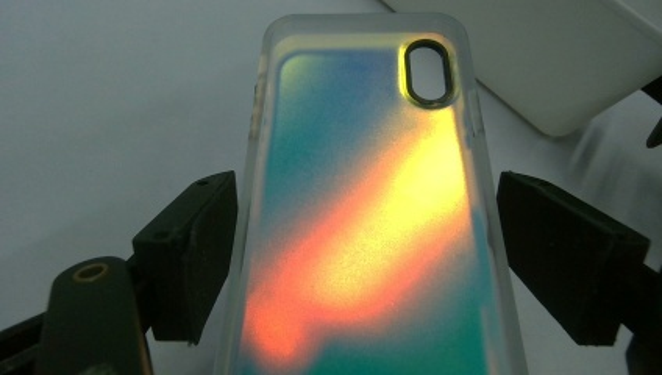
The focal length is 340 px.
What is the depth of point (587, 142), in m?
0.29
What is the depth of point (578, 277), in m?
0.07
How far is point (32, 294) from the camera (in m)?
0.12
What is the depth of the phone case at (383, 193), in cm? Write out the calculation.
Physical span ≈ 6.5 cm
Edge pixels: (244, 193), (494, 193)
Span in pixels = 494 − 244 = 250 px
Distance from the camera = focal length × physical span ÷ span in pixels = 340 × 6.5 ÷ 250 = 8.8 cm
